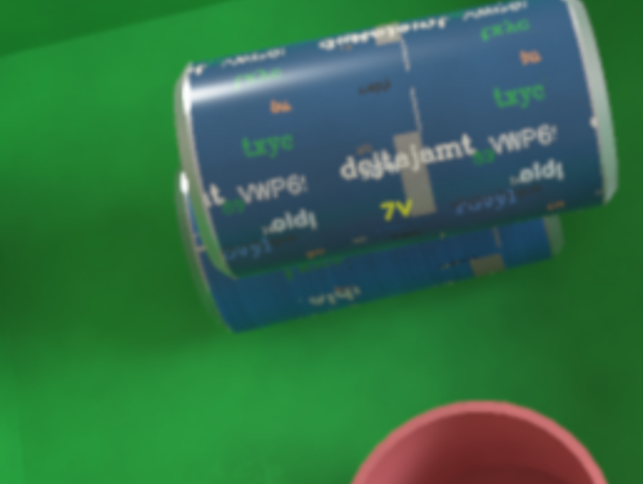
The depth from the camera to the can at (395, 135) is 43 centimeters.
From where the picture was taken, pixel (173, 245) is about 58 centimeters away.
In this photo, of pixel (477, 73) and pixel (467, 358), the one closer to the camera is pixel (477, 73).
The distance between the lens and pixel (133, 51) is 62 centimeters.
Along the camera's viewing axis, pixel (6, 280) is 59 centimeters out.
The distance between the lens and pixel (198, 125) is 44 centimeters.
